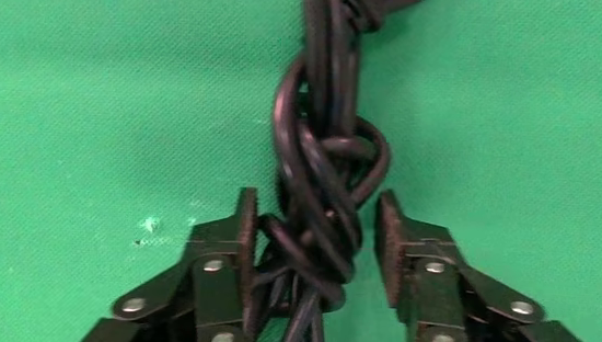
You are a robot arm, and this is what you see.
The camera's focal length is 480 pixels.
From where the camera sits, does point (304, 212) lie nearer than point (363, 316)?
yes
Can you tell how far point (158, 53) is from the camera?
About 17.5 cm.
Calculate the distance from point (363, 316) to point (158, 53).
roughly 12.9 cm
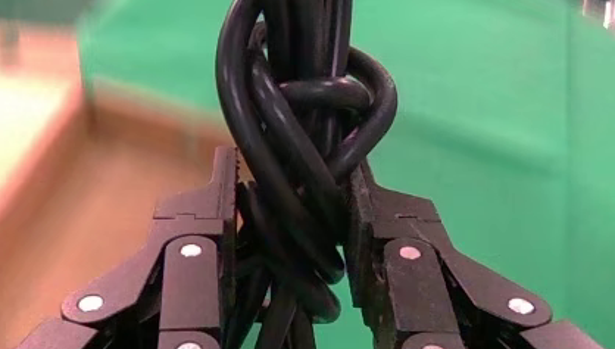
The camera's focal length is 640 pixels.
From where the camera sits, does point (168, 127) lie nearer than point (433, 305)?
no
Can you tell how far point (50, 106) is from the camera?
About 52.5 cm.
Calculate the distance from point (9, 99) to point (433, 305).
roughly 50.7 cm
